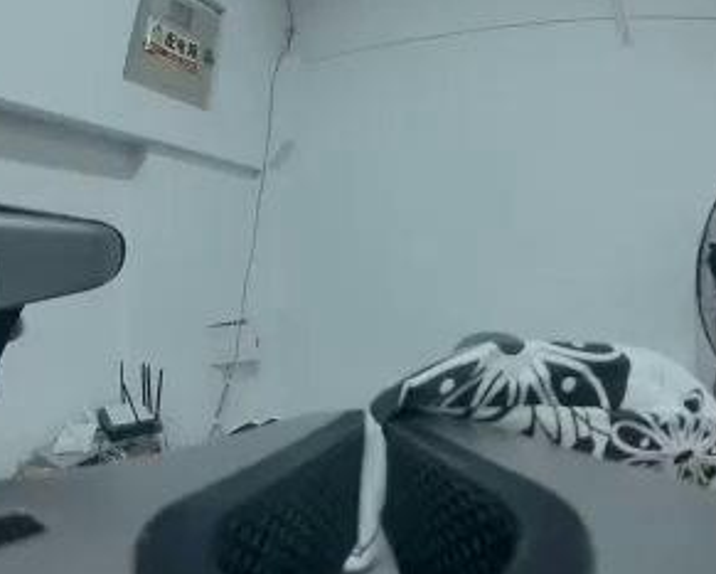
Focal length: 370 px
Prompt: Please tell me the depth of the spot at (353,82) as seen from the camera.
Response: Looks like 1.78 meters.

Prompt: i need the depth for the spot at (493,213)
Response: Maybe 1.55 meters.

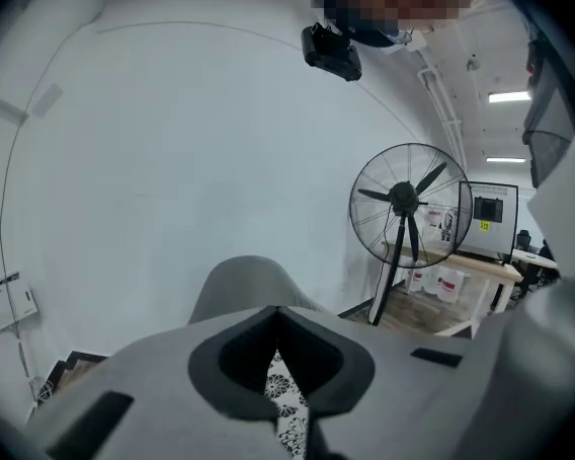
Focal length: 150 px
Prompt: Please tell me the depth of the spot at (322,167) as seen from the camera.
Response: Looks like 0.94 meters.

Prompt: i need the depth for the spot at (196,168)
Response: Maybe 0.61 meters.

